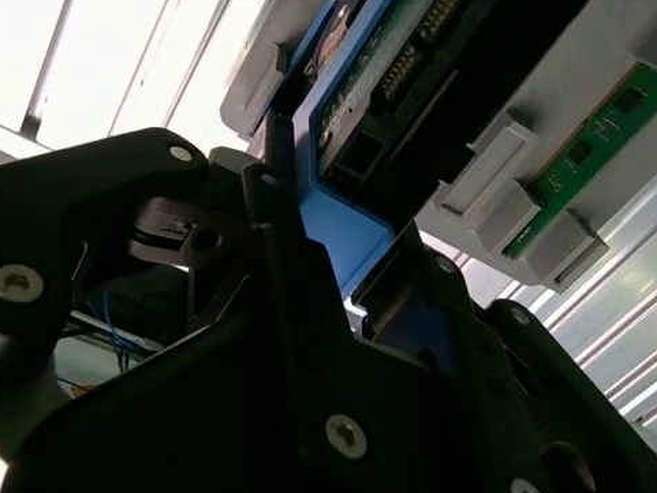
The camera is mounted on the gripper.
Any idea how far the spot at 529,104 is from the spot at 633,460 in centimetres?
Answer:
19.7 centimeters
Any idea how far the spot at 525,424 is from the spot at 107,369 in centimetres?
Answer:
138.4 centimeters
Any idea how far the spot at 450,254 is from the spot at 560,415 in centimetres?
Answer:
21.3 centimeters
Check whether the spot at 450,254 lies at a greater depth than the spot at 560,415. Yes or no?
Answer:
Yes
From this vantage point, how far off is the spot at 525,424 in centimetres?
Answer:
Estimated at 8.2 centimeters.
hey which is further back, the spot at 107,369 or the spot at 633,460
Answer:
The spot at 107,369 is further.
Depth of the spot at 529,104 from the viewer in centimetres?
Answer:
Depth: 25.6 centimeters.
